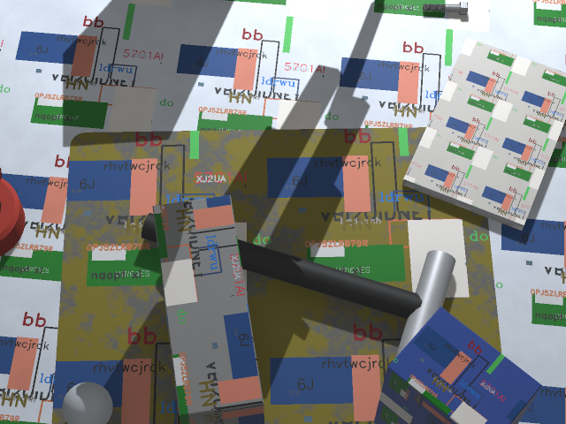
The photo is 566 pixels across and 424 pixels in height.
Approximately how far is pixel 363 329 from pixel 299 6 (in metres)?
0.359

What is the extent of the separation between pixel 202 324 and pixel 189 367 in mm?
33

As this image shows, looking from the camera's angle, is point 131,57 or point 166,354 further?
point 131,57

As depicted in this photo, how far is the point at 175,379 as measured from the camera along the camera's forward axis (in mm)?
849

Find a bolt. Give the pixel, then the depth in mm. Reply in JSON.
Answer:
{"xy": [447, 8], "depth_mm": 1245}

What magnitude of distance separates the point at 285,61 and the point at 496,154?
0.763ft

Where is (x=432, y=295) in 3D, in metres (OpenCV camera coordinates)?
(0.134, 0.075, 1.087)

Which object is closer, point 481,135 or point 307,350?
point 307,350

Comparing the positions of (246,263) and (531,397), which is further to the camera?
(246,263)

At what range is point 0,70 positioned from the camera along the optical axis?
122.2 centimetres

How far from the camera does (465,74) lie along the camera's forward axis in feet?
3.956

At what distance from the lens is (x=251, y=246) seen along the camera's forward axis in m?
1.110

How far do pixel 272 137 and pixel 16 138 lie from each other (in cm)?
25.0

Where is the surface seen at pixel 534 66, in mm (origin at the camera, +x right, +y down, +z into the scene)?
(250, -145, 1210)

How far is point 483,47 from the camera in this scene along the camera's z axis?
4.003 feet

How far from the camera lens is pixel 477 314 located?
110.8 cm

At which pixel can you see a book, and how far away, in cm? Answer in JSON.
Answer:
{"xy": [491, 134], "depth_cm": 117.6}

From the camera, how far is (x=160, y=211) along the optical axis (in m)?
0.907

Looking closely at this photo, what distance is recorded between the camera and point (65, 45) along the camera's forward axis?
4.052ft
